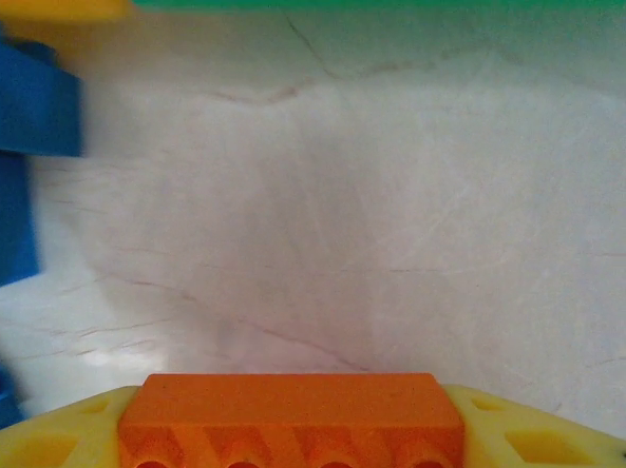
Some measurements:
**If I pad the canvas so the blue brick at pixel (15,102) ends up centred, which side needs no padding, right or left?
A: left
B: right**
B

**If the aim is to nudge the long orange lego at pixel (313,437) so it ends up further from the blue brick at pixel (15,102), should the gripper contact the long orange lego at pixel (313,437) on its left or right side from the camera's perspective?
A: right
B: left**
B

